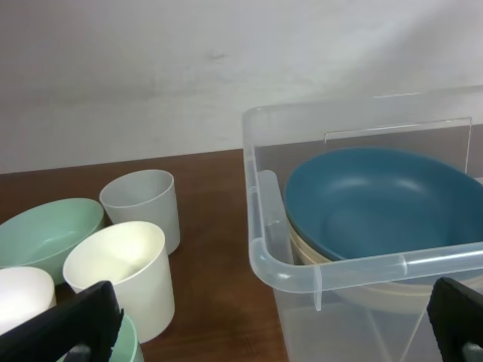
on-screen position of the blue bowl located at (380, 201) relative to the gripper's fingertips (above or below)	above
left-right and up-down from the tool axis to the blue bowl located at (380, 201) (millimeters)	118 to the right / 113 down
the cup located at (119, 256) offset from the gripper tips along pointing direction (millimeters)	162
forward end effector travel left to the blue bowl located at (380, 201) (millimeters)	256
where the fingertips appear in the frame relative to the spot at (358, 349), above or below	above
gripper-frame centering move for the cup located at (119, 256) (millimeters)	143 to the left / 117 down
